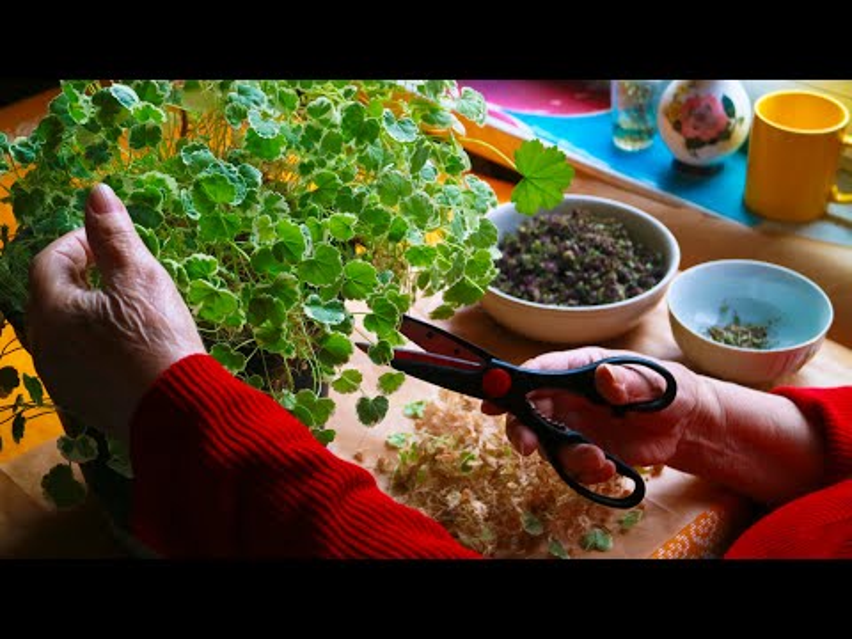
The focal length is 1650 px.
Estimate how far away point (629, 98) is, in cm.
163.3
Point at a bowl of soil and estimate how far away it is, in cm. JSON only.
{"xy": [579, 270], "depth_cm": 132.1}
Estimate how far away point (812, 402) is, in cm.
116.7
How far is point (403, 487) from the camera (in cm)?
116.4
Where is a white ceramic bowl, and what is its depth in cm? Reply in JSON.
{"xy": [593, 315], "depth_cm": 126.7}
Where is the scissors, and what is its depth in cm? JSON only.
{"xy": [515, 387], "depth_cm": 108.7}
